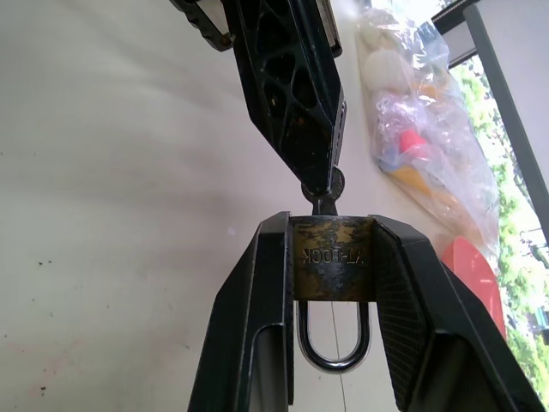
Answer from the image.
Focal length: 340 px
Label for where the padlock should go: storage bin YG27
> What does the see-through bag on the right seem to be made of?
It seems to be made of thin, clear plastic.
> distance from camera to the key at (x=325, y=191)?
Approx. 11.1 centimeters
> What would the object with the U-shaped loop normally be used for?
It is normally used to lock something shut, such as a gate, box or locker.
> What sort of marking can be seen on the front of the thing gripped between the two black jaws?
It has raised or stamped lettering that appears upside down.
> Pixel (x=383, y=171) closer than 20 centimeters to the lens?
No
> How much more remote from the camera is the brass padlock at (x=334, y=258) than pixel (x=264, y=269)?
Approx. 2.3 centimeters
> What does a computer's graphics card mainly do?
It mainly produces the images that are shown on the screen.
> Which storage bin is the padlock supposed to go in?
Bin YG27
